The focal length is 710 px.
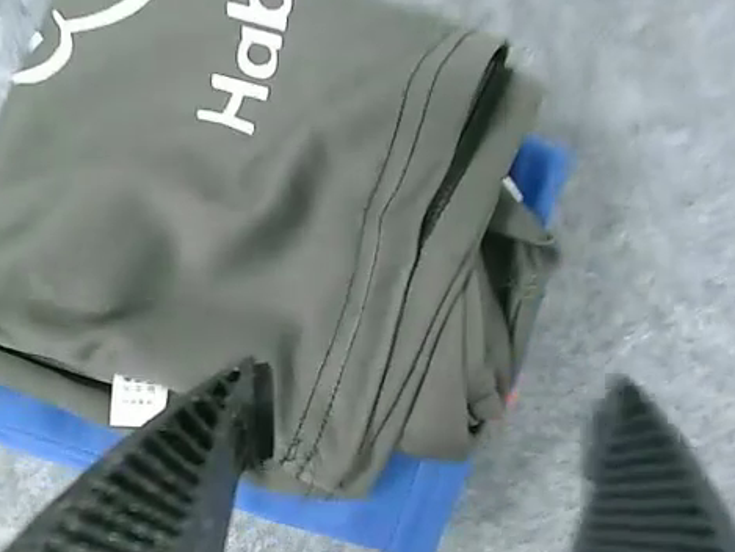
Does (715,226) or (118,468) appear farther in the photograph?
(715,226)

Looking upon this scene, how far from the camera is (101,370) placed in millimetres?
193

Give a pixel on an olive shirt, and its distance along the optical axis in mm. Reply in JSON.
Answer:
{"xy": [221, 188], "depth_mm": 206}

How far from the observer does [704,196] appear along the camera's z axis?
307 mm

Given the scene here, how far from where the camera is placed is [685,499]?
0.097 m

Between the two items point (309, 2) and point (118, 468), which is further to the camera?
point (309, 2)

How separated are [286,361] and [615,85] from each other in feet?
0.604

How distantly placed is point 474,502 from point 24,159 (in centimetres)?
21.3

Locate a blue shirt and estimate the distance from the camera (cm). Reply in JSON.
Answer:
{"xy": [423, 504], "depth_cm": 23.3}

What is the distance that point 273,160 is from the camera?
210 millimetres

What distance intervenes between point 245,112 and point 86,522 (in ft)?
0.490

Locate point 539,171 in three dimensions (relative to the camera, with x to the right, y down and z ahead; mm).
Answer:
(56, -34, 236)

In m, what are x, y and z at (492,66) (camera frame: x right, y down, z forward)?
(0.036, -0.061, 0.211)

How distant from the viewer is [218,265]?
209 millimetres

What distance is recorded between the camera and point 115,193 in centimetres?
19.9

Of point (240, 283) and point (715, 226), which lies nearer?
point (240, 283)

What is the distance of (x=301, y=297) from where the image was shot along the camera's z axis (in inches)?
8.44

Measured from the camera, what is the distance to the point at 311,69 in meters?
0.216

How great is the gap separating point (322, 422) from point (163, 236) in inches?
2.81
